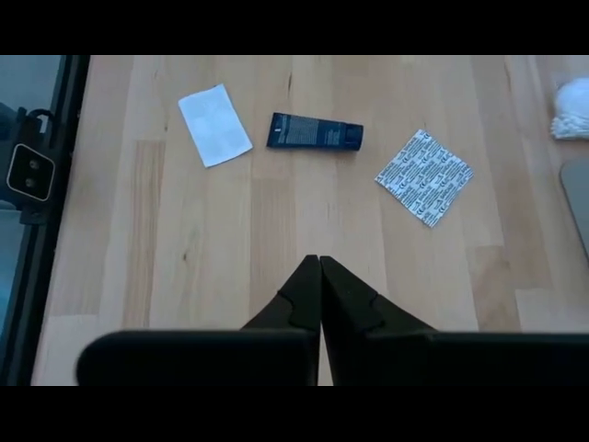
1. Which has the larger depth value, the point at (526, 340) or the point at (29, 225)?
The point at (29, 225)
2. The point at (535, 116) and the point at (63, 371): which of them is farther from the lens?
The point at (535, 116)
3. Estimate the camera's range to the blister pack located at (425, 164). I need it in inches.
13.6 inches
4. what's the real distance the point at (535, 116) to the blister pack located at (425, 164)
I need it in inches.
6.8 inches
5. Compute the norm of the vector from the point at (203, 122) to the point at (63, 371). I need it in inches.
10.8 inches
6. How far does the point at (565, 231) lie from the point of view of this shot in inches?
13.4 inches
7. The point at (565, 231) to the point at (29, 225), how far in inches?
22.5 inches
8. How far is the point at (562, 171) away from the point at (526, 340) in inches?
17.4 inches
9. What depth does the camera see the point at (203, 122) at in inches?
13.2 inches
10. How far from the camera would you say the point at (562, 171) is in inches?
14.0 inches
